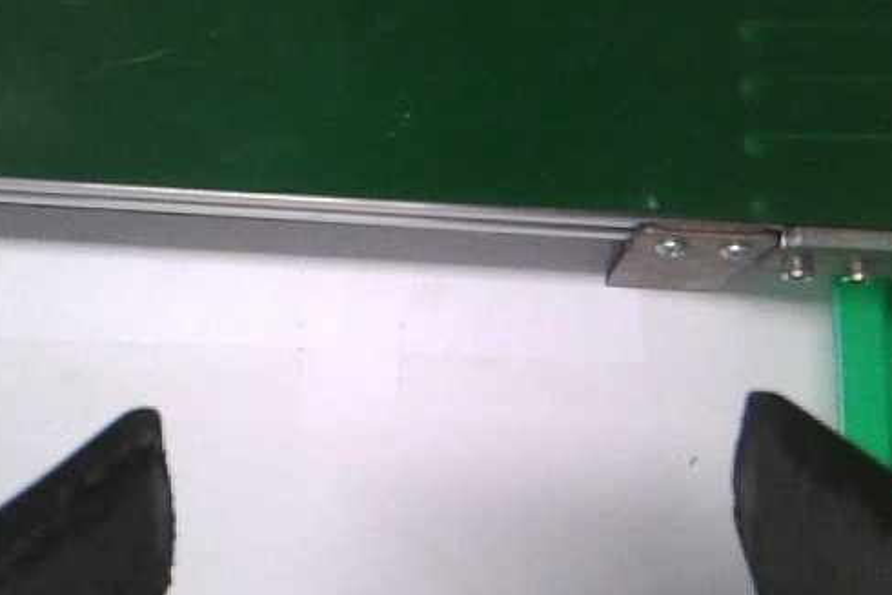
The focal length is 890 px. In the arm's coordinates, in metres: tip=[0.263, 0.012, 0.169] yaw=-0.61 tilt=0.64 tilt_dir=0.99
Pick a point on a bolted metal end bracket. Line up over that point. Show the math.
Bolted metal end bracket: pixel (685, 255)
Spot straight below the gripper: (484, 477)
Gap right in the image: about 0.056 m
Gap up in the image: about 0.055 m
Image right, in the arm's axes = (cos(yaw), sin(yaw)) = (cos(-0.61), sin(-0.61)) = (0.820, -0.573)
Image up, in the arm's axes = (-sin(yaw), cos(yaw)) = (0.573, 0.820)
Move = gap right * image right + gap up * image up = 0.056 * (0.820, -0.573) + 0.055 * (0.573, 0.820) = (0.077, 0.013) m
Target = tip + move = (0.263, 0.012) + (0.077, 0.013) = (0.340, 0.025) m
Distance to move = sqrt(0.077^2 + 0.013^2) = 0.078 m
Lined up before moving (within 0.02 m)? 0.078 >= 0.02, so no
